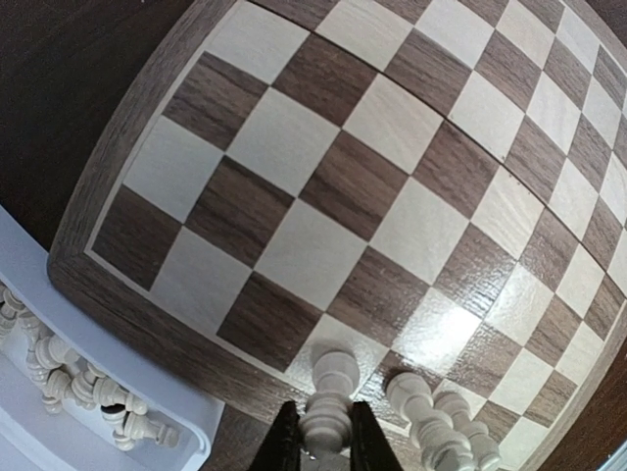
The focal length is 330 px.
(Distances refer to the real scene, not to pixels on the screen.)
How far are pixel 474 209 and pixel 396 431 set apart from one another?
0.10m

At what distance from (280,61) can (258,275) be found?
80 millimetres

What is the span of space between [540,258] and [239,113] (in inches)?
5.49

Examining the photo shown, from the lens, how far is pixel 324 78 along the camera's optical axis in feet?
0.37

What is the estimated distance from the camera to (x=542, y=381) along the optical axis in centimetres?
13.4

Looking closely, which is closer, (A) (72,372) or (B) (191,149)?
(B) (191,149)

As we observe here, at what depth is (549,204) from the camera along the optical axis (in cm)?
12.4

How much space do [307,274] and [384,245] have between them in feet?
0.10

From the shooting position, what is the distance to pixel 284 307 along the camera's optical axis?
0.392ft

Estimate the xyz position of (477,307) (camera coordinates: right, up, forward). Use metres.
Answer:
(0.065, -0.026, 0.126)

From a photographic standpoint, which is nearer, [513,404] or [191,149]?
[191,149]

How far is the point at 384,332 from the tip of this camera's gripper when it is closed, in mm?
43

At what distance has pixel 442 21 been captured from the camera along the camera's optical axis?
113mm

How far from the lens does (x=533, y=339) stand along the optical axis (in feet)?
0.43

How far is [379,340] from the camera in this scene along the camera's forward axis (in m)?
0.12

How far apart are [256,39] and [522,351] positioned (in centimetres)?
17.7

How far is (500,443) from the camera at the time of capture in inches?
5.37

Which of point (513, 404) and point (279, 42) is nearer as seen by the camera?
point (279, 42)

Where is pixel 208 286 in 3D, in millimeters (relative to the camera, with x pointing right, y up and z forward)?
(-42, -15, 116)

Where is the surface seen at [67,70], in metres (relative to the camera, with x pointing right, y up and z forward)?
(-0.136, 0.093, 0.122)

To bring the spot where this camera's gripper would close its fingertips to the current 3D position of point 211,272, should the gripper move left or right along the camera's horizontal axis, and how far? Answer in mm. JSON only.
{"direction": "left", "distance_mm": 42}

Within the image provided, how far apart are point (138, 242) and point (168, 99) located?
0.06 metres

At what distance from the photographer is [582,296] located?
0.13 meters

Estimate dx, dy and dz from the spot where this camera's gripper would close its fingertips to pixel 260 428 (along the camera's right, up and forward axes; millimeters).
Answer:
(-33, -40, 56)

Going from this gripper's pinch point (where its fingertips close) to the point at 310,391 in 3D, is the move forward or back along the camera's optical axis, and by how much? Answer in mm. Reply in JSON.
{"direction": "forward", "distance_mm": 31}
